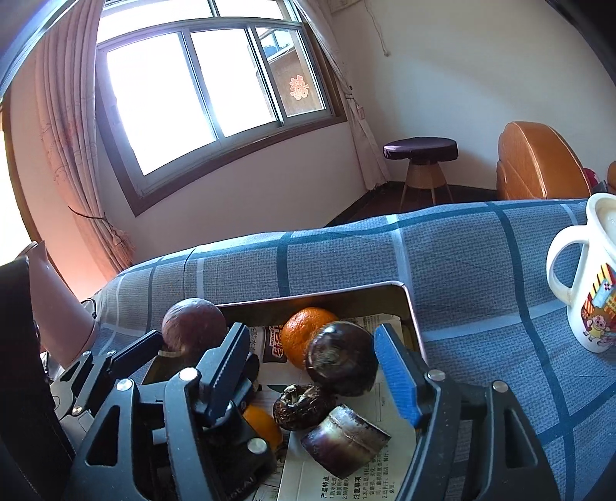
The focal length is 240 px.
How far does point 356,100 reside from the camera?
1842 mm

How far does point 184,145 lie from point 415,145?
156.0 centimetres

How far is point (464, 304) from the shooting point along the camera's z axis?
0.16 meters

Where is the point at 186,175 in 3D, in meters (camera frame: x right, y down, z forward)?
(-0.636, -0.461, 1.026)

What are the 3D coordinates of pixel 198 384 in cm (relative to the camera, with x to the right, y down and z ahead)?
(-4.0, 4.2, 7.0)

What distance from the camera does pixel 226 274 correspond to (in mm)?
236

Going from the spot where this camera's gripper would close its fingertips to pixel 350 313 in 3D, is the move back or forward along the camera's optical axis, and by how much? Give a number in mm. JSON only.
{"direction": "forward", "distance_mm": 54}

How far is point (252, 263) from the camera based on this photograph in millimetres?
228

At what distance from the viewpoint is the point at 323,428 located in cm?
10.0

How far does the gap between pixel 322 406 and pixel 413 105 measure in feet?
7.81

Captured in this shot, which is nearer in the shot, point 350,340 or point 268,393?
point 350,340

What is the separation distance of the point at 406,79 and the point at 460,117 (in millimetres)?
592

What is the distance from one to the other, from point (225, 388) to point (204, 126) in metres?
1.46

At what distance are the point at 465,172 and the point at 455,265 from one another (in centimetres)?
225.9

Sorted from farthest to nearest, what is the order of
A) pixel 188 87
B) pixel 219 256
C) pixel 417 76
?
pixel 417 76 > pixel 188 87 > pixel 219 256

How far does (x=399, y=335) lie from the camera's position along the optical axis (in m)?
0.17

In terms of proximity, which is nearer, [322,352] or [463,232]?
[322,352]

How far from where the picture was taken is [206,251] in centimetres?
25.9

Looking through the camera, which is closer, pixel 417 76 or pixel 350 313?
pixel 350 313

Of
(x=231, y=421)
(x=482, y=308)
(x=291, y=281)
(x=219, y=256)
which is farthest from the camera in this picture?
(x=219, y=256)

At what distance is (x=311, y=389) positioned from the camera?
0.403 ft

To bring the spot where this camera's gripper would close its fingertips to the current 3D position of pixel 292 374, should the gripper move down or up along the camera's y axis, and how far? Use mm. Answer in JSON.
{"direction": "down", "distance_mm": 48}

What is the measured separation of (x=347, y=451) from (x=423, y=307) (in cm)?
12.5

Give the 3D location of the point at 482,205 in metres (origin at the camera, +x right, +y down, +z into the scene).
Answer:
(0.162, -0.056, 0.174)

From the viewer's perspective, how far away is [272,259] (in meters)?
0.22

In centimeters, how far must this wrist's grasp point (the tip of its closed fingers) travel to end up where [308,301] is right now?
4.9

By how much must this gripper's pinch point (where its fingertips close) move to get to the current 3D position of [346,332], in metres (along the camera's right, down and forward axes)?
(0.019, 0.001, 0.000)
